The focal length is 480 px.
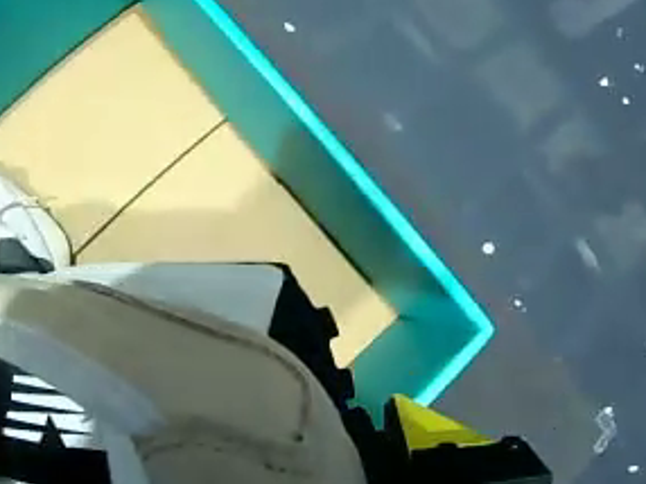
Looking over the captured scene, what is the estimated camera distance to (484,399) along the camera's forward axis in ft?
1.333

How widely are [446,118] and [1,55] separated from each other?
0.383m

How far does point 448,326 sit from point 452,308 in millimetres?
33

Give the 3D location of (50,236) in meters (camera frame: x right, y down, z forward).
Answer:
(-0.202, -0.003, 0.315)

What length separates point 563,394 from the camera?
423 millimetres

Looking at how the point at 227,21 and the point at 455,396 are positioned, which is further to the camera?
the point at 455,396

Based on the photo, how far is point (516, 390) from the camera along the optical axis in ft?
1.355

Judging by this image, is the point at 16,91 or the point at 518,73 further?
the point at 518,73

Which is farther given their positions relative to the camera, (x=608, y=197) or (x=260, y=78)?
(x=608, y=197)

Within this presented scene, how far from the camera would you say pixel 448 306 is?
0.271 meters

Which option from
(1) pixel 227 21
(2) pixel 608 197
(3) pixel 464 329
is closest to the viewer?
(1) pixel 227 21

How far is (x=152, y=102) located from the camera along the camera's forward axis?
0.363 metres

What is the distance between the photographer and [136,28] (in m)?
0.363

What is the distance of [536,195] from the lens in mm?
432

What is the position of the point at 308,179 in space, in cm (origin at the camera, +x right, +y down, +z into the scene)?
(-1.0, -4.1, 31.6)

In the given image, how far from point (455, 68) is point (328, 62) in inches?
4.84

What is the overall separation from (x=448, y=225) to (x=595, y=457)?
319 mm

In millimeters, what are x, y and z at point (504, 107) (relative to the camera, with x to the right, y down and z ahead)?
(177, -131, 432)

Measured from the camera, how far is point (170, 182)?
36.2 cm

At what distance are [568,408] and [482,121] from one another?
0.303 meters

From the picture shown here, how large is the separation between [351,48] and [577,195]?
0.889ft

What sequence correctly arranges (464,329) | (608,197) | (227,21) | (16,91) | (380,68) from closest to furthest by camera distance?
(227,21) → (464,329) → (16,91) → (380,68) → (608,197)

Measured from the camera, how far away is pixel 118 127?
357 millimetres
